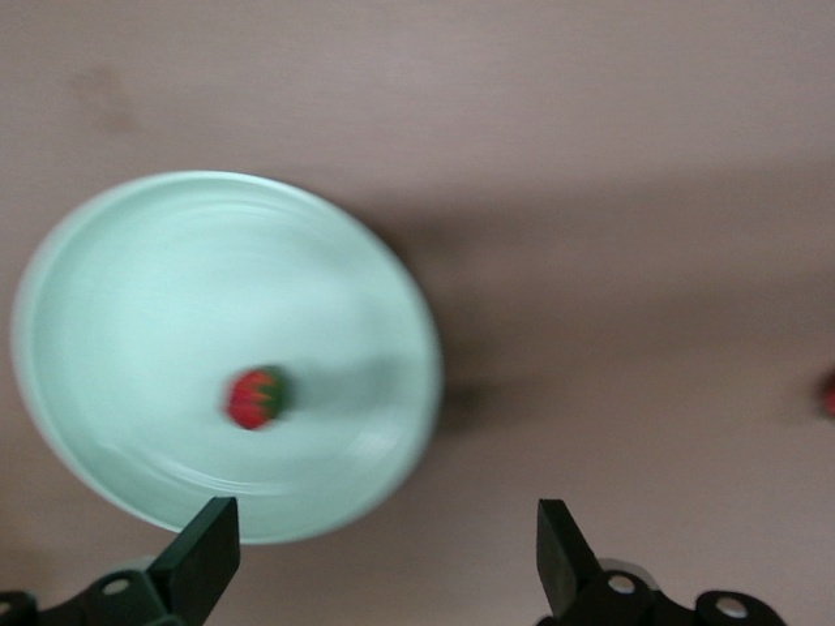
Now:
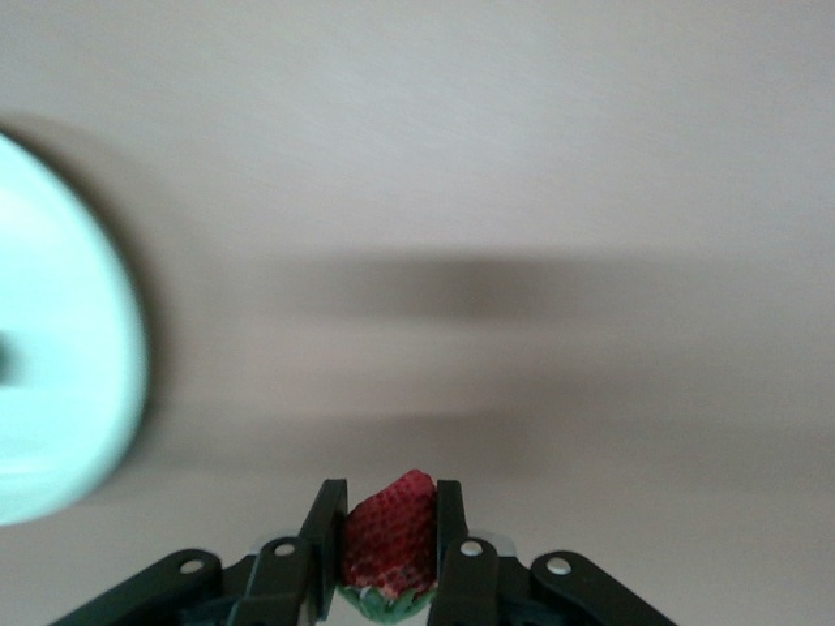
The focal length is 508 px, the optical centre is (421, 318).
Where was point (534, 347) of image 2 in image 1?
[750, 278]
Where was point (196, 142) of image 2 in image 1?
[444, 158]
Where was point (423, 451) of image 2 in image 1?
[661, 387]
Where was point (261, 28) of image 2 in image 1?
[496, 42]
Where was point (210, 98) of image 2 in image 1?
[454, 115]
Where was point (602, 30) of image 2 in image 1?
out of view
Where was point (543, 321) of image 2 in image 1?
[757, 254]
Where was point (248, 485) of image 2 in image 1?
[511, 452]
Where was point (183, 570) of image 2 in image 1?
on the gripper
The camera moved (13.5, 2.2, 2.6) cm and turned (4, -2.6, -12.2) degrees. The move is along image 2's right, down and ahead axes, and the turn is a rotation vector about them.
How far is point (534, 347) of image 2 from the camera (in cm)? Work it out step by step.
In image 1: (750, 278)
Lens distortion: small
Without the rotation = (750, 278) rotated by (-4, 2.6, 12.2) degrees = (781, 388)
Disparity in x = 781 − 534 = 247 px
Pixels from centre = 781 − 421 = 360 px
Depth = (focal length × move right − pixels from centre × move ahead) ÷ disparity = (508 × 13.5 − 360 × 2.6) ÷ 247 = (6858 − 936) ÷ 247 = 5922 ÷ 247 = 24.0 cm
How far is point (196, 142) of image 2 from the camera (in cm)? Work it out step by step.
In image 1: (444, 158)
Lens distortion: small
Without the rotation = (444, 158) rotated by (-4, 2.6, 12.2) degrees = (495, 206)
Disparity in x = 495 − 196 = 299 px
Pixels from centre = 495 − 421 = 74 px
Depth = (focal length × move right − pixels from centre × move ahead) ÷ disparity = (508 × 13.5 − 74 × 2.6) ÷ 299 = (6858 − 192.4) ÷ 299 = 6665.6 ÷ 299 = 22.3 cm
